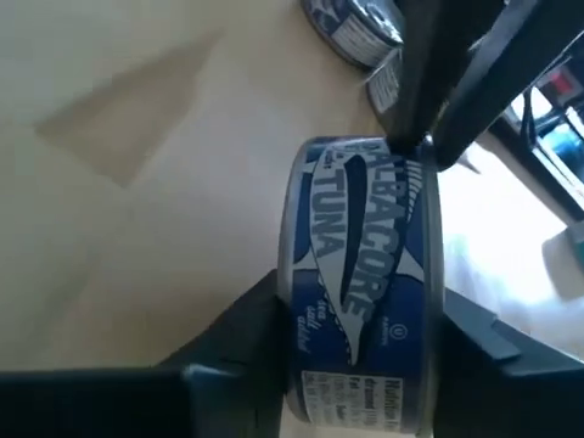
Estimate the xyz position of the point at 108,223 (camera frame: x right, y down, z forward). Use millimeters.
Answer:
(-55, 1, 123)

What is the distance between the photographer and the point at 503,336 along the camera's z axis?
66 millimetres

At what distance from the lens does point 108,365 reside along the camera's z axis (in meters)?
0.104

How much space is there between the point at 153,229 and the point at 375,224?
0.260ft

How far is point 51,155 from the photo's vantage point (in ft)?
0.402

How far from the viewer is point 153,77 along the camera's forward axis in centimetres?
16.5

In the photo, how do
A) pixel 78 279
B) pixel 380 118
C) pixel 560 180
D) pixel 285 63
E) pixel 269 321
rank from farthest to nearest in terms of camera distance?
1. pixel 560 180
2. pixel 380 118
3. pixel 285 63
4. pixel 78 279
5. pixel 269 321

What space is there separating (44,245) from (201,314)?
47 mm

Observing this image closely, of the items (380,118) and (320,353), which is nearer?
(320,353)

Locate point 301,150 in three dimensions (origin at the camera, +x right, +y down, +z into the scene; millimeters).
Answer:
(2, -17, 99)

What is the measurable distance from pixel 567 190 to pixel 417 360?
55.2 centimetres

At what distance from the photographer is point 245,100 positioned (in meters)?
0.197

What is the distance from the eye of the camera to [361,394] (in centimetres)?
8.2

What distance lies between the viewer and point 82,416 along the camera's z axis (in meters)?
0.036

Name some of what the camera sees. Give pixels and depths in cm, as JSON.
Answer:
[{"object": "blue-labelled tuna can", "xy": [361, 269], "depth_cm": 8.0}]

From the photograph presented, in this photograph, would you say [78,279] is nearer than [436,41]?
No

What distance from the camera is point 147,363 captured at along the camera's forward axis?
0.360 ft

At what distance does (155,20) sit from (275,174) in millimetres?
90
